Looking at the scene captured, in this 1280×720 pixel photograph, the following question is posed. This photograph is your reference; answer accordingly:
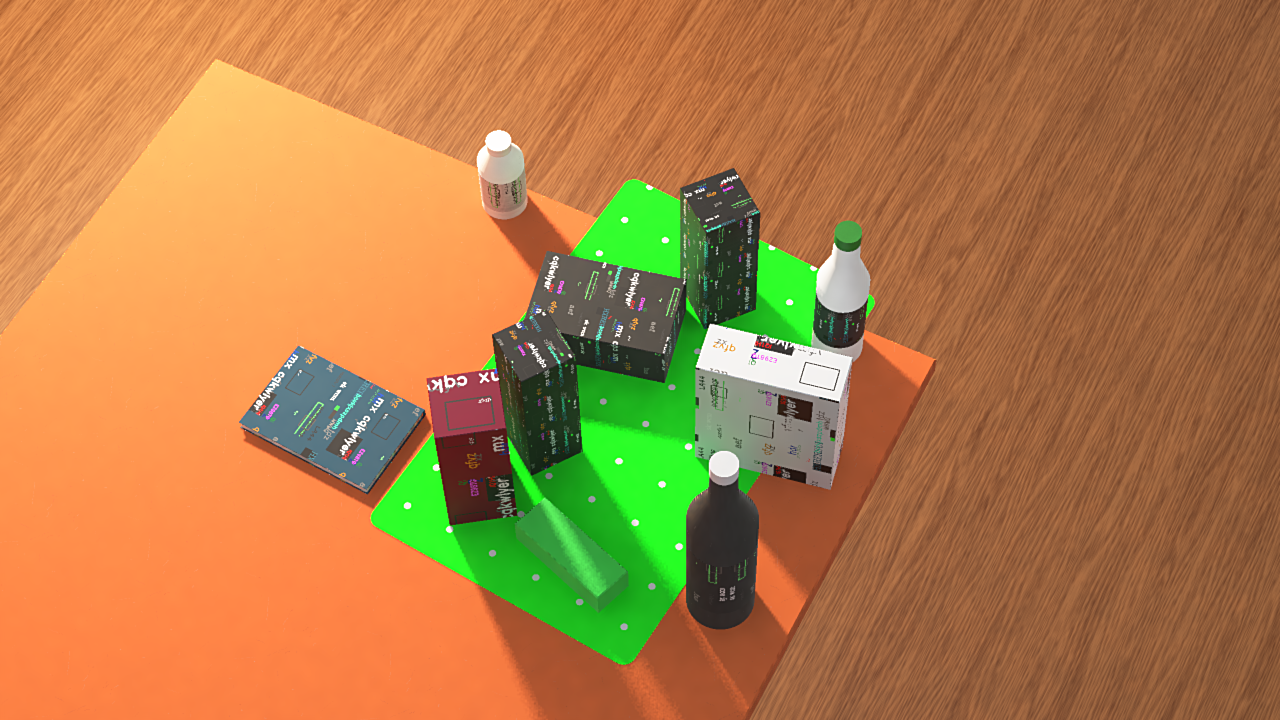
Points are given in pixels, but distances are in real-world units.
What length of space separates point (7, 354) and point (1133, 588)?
1.735 meters

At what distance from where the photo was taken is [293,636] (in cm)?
260.3

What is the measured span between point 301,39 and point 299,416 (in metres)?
1.609

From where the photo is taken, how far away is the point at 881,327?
386.4cm

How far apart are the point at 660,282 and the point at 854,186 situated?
4.298 feet

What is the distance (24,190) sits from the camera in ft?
13.245

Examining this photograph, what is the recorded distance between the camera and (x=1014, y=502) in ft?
12.105

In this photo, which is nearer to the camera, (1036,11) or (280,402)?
(280,402)

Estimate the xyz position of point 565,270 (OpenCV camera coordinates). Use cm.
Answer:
(-8.7, -10.5, 277.7)

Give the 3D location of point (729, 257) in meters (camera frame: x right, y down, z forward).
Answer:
(0.102, -0.116, 2.699)

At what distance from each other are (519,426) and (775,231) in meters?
1.404

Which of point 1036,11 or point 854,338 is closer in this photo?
point 854,338

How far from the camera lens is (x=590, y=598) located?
8.525 ft

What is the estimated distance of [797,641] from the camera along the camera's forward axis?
11.713ft

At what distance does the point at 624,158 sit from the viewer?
405.3 cm

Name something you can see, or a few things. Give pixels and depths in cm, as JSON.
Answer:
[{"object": "bottle", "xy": [721, 548], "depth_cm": 244.0}, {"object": "block", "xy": [571, 555], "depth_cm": 260.8}]

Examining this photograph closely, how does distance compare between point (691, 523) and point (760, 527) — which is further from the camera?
point (760, 527)

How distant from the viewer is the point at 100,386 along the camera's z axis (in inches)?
109.36
